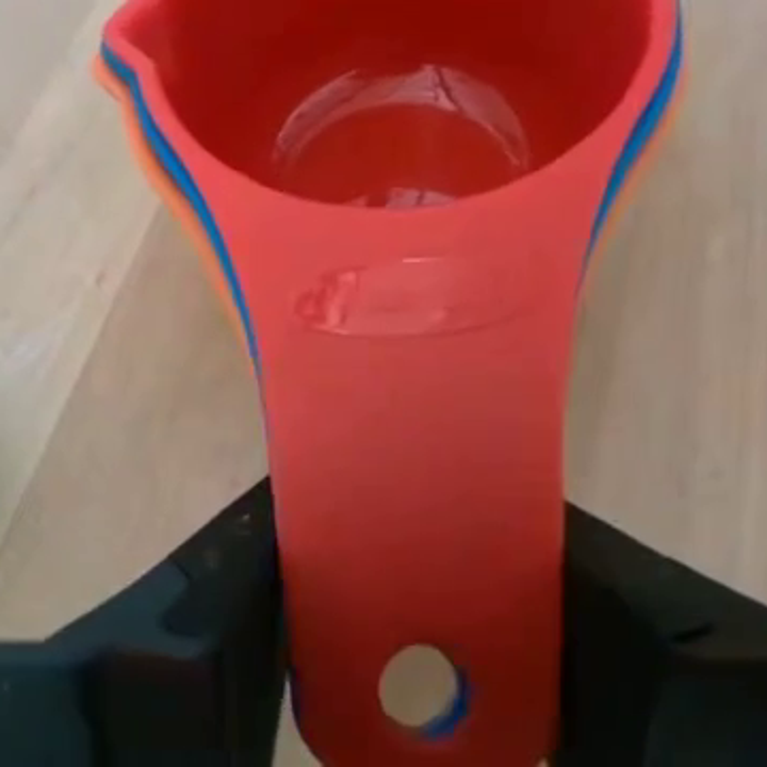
What's the distance from the claw tips to the red measuring cup? -> 7 cm
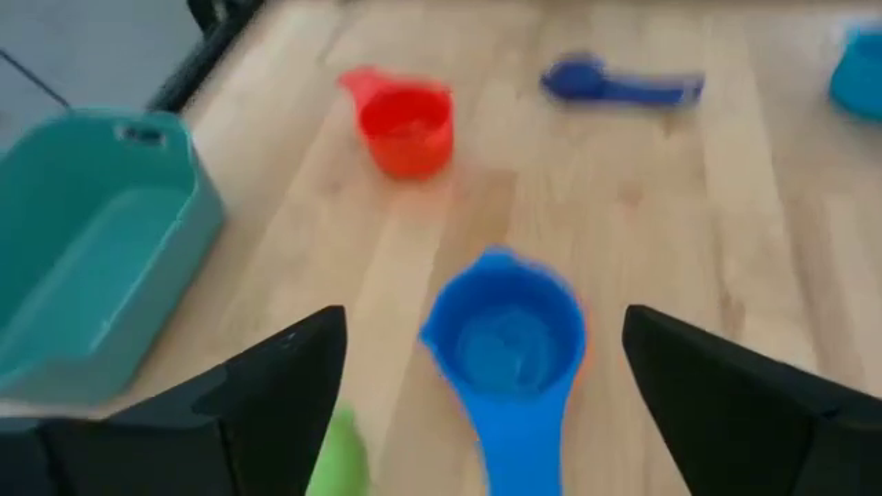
What's the distance from the claw tips to the red measuring cup at [403, 105]? -> 29 cm
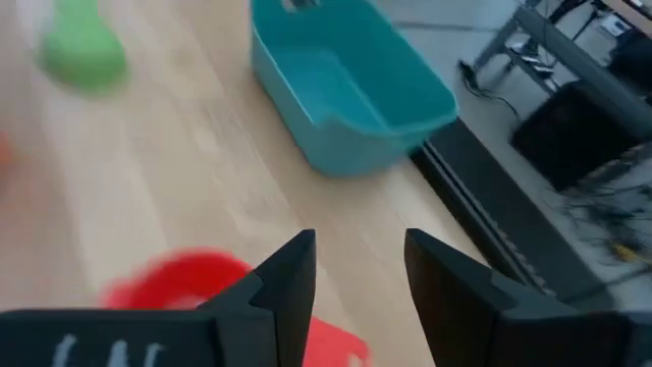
What's the distance from the claw tips to the small red plastic measuring cup at [181, 279]? -> 13 cm
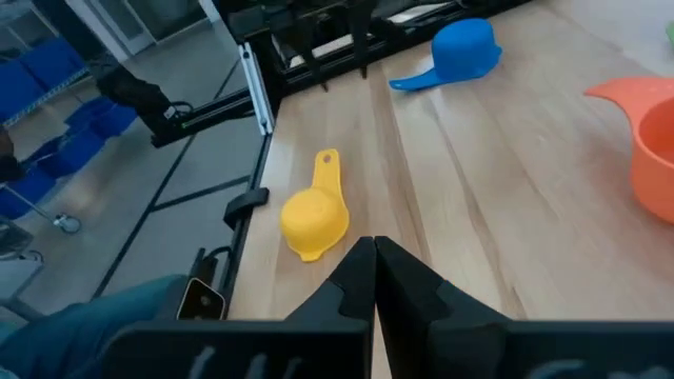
What's the distance from the claw tips to the yellow handle at [326, 166]? -> 27 cm
